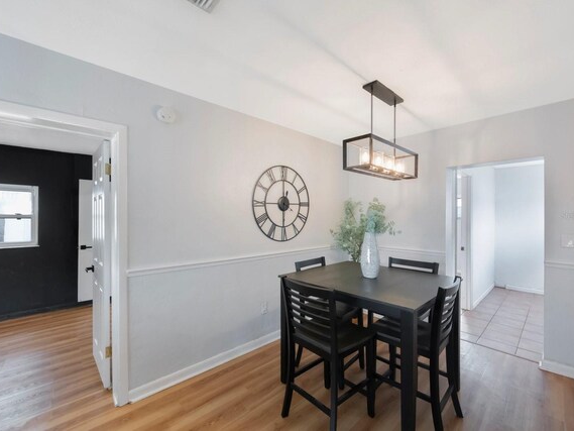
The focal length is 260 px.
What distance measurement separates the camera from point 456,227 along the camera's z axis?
3.63 meters

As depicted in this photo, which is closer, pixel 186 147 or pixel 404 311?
pixel 404 311

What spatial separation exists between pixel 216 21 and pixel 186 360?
2.57m

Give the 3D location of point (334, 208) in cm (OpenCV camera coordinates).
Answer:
(70, -10, 391)

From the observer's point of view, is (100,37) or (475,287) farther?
(475,287)

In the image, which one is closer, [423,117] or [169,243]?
[169,243]

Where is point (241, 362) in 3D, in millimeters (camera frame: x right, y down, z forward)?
(-454, 1449, 2527)

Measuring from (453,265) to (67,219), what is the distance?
18.6 feet

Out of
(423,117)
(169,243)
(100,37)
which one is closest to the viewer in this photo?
(100,37)

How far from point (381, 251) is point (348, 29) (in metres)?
2.96

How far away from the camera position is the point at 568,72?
6.71 feet

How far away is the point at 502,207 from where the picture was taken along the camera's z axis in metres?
5.32

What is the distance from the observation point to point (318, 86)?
2211mm

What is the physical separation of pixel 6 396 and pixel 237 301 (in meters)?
1.92

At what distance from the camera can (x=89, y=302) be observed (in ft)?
13.4

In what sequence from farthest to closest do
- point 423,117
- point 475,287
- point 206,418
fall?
point 475,287, point 423,117, point 206,418

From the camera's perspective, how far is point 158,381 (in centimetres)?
209

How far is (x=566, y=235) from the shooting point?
2488 mm

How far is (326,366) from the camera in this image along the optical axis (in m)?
2.22

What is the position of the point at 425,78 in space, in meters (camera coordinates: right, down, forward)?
(1.08, -1.08, 2.08)

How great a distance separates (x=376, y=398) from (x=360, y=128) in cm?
282

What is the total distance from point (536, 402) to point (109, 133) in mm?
3816

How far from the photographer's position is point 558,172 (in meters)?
2.54
